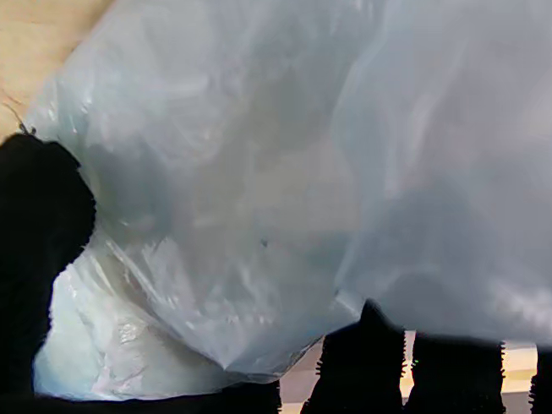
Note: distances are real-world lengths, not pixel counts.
Q1. The point at (x=129, y=80) to the point at (x=122, y=153), how far?
A1. 1.6 centimetres

Q2. The point at (x=161, y=99) to the point at (x=142, y=75), how far?
A2. 0.6 centimetres

Q3. The point at (x=216, y=16) to the point at (x=187, y=146), how far?
a: 5.5 centimetres
b: 2.8 centimetres
A3. b

Q4. How far back from the lens is the point at (x=129, y=80)?
a: 10.2 centimetres
b: 1.5 centimetres
c: 2.9 centimetres
d: 5.4 centimetres
A4. a

Q5. At what distance from the camera does the point at (x=122, y=153) appear?
a: 20.5 centimetres
b: 5.7 centimetres
c: 10.8 centimetres
d: 3.0 centimetres
A5. c

Q6. Depth reading at the point at (x=187, y=146)?
a: 10.6 centimetres
b: 17.2 centimetres
A6. a

Q7. distance camera the point at (x=142, y=75)
a: 10.1 centimetres
b: 4.7 centimetres
c: 21.6 centimetres
A7. a

